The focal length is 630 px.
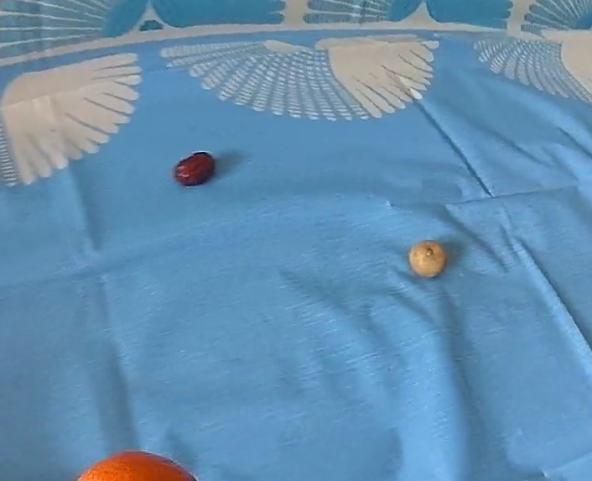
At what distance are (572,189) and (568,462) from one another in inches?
10.32

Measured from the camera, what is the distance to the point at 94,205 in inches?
17.30

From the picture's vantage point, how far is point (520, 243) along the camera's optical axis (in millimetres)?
472

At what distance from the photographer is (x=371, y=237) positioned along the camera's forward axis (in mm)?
449

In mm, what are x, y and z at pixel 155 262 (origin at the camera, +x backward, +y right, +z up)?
(-412, -94, -14)

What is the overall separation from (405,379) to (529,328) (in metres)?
0.111

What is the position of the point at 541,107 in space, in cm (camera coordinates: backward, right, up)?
(-60.3, 25.6, 14.5)

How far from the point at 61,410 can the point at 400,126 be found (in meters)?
0.368

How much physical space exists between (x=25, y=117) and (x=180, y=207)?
17.3 cm

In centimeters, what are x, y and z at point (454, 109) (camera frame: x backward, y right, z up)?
(-57.3, 15.2, 12.6)

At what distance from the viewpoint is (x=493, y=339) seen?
0.408 m

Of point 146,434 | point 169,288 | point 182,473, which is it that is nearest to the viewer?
point 182,473

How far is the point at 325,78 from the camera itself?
1.887 feet

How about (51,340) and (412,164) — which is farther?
(412,164)

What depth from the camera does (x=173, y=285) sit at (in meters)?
0.402

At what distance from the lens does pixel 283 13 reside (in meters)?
0.603

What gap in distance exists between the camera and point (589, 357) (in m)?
0.408

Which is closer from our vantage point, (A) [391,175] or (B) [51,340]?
(B) [51,340]

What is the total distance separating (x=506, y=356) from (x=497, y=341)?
12 mm

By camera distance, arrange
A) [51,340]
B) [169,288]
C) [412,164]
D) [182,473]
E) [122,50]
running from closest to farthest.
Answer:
[182,473] → [51,340] → [169,288] → [412,164] → [122,50]

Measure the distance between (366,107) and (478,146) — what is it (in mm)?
104

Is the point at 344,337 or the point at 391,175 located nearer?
the point at 344,337

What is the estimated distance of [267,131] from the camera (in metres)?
0.515
